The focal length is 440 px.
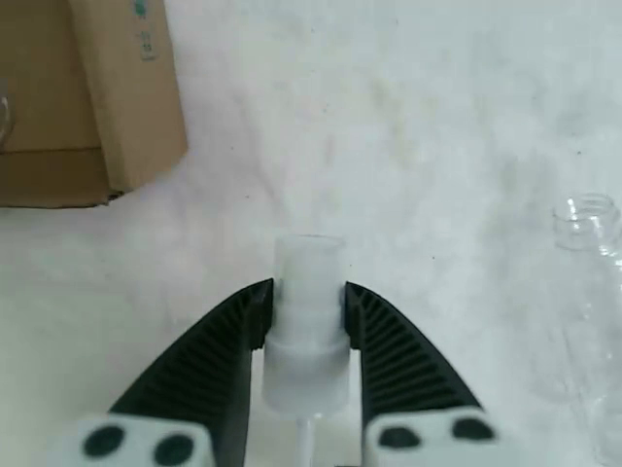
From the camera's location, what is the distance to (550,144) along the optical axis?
15.6 centimetres

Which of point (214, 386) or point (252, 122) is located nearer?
point (214, 386)

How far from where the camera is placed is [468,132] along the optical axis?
0.513ft

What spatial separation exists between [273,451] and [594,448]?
0.519 feet

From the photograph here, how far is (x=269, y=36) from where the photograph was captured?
5.83 inches

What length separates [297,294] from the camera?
0.409 ft

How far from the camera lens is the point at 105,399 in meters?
0.222

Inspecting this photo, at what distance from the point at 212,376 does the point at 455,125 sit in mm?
116

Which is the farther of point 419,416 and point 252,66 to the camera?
point 252,66

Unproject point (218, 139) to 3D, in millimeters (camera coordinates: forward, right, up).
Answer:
(164, -37, 35)

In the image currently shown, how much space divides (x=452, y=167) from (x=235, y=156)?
0.081m

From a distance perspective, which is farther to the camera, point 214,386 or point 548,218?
point 548,218

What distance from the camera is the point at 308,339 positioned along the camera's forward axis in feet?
0.405

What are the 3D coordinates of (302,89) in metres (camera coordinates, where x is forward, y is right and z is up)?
(0.154, -0.005, 0.050)

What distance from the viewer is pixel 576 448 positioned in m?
0.214

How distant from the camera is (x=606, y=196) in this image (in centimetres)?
16.2

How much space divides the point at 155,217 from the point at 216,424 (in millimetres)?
115
